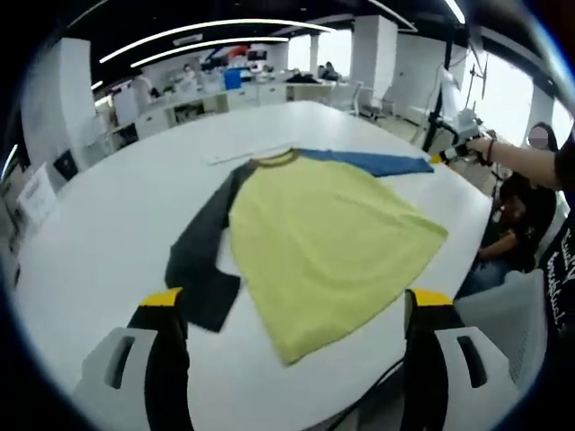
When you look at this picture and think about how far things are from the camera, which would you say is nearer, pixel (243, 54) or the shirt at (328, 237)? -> shirt at (328, 237)
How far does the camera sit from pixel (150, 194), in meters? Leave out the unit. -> 0.380
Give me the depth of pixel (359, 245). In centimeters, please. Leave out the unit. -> 28.6
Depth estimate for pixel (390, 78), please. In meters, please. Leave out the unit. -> 3.196
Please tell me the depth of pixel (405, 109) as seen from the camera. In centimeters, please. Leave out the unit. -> 370.6
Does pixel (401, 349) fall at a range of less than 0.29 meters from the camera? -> yes
